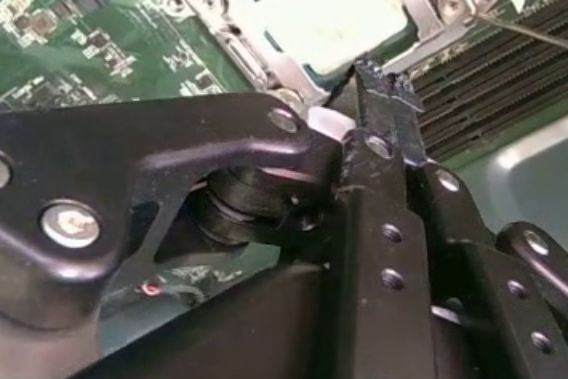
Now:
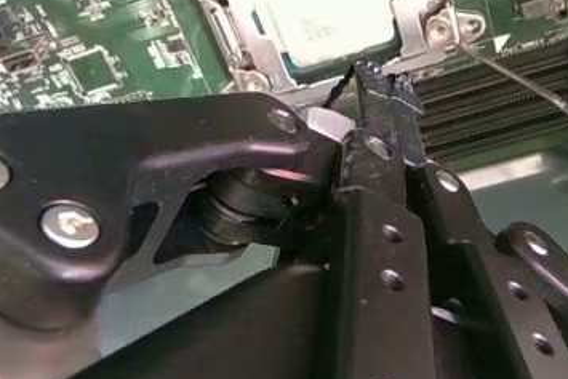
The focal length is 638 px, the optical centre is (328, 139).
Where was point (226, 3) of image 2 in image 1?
[238, 31]
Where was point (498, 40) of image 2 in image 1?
[517, 1]
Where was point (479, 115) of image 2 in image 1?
[517, 80]
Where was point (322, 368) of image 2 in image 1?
on the gripper
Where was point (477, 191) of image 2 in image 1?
[535, 156]
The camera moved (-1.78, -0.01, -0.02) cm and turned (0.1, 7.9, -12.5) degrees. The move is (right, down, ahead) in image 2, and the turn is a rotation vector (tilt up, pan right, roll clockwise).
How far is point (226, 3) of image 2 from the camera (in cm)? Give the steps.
Same point in image 1: (238, 31)
Lens distortion: small
Corrected for the turn = (238, 31) rotated by (-0.1, -7.9, 12.5) degrees = (173, 2)
Shift in x = 173 - 226 = -53 px
Pixels from centre = 173 - 328 = -155 px
Depth = (focal length * move right - pixels from centre * move ahead) / shift = (638 * (-1.78) - (-155) * (-0.02)) / (-53) = (-1135.64 - 3.1) / (-53) = -1138.74 / (-53) = 21.5 cm
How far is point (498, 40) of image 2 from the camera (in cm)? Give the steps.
Same point in image 1: (517, 1)
Lens distortion: small
Corrected for the turn = (517, 1) rotated by (-0.1, -7.9, 12.5) degrees = (449, 40)
Shift in x = 449 - 498 = -49 px
Pixels from centre = 449 - 328 = 121 px
Depth = (focal length * move right - pixels from centre * move ahead) / shift = (638 * (-1.78) - 121 * (-0.02)) / (-49) = (-1135.64 - (-2.42)) / (-49) = -1133.22 / (-49) = 23.1 cm
